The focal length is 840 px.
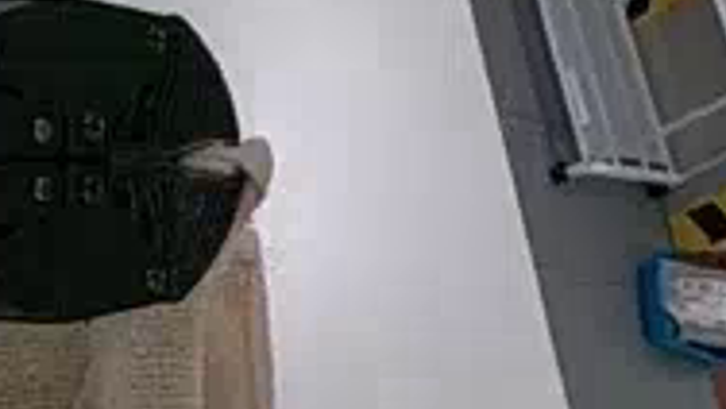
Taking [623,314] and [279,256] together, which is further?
[623,314]

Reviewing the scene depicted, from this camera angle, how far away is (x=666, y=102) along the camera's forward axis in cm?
208.5

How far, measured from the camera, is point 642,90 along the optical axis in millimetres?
2076

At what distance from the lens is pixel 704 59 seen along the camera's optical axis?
6.542 ft

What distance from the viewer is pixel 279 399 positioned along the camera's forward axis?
1.082 ft

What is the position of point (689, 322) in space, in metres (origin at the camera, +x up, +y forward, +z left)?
(-0.270, 1.821, -0.740)

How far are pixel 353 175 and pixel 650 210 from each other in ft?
5.944

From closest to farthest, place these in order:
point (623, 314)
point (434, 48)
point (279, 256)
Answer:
point (279, 256), point (434, 48), point (623, 314)

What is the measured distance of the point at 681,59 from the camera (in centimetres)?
204.9

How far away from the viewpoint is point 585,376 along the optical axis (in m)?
1.671

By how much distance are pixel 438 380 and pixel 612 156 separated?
1.589m

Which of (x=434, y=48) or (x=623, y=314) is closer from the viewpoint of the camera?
(x=434, y=48)

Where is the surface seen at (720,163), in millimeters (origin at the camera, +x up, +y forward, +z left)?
(97, 1916, -865)

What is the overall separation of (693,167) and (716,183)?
0.069m

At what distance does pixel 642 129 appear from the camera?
2.000 m

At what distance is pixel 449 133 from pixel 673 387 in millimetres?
1623

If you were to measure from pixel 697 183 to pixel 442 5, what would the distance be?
5.600ft

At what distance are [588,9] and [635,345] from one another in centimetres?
85.4

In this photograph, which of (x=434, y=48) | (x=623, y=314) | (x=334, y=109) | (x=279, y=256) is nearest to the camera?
(x=279, y=256)

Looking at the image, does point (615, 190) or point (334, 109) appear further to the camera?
point (615, 190)

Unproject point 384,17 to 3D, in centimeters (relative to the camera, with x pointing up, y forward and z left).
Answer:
(9.8, 43.9, -1.2)

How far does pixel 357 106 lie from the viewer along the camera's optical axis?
406 mm

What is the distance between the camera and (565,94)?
6.066 feet
